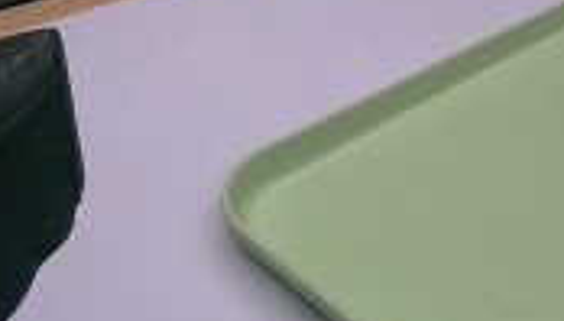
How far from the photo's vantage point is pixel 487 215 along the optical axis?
0.821 feet

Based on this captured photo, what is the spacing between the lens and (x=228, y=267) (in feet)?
0.81

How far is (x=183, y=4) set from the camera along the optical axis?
0.46 metres

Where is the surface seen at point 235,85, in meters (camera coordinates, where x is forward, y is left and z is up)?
(0.357, 0.023, 0.038)

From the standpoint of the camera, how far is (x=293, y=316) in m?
0.23

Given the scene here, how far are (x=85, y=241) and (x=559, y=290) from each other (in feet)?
0.54

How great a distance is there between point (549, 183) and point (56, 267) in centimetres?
18.0

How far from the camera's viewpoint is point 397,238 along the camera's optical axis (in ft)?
0.81

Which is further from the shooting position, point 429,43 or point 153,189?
point 429,43

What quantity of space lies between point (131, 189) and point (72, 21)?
0.659 ft

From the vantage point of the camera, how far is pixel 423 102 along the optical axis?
318 mm

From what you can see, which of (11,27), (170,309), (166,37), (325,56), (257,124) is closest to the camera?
(170,309)

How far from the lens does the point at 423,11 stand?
16.36 inches

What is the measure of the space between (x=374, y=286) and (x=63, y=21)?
1.004 ft

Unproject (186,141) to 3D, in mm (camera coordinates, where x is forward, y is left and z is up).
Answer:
(318, 41, 9)

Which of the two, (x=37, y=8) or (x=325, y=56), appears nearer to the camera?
(x=325, y=56)

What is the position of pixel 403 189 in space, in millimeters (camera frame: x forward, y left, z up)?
(268, -47, -11)

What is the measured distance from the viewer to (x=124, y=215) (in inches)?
10.90

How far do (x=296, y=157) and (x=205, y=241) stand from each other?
51 mm

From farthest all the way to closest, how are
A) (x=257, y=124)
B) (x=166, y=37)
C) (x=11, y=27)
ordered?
(x=11, y=27)
(x=166, y=37)
(x=257, y=124)

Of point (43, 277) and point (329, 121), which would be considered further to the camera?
point (329, 121)

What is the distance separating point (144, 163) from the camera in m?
0.31

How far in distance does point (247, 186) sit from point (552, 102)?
0.14 m
